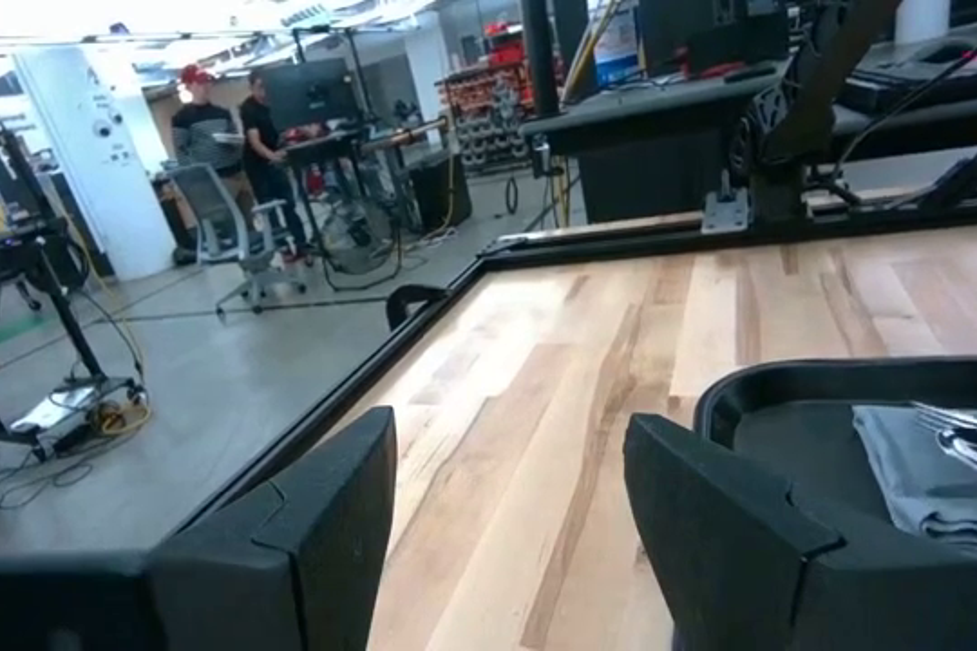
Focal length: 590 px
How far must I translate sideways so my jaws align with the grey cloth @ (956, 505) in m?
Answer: 0.227 meters right
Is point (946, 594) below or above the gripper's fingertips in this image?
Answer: below
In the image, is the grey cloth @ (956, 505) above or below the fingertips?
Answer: below
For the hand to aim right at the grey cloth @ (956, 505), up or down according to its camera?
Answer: down
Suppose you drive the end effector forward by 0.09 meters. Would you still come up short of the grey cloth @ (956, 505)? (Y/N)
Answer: Y
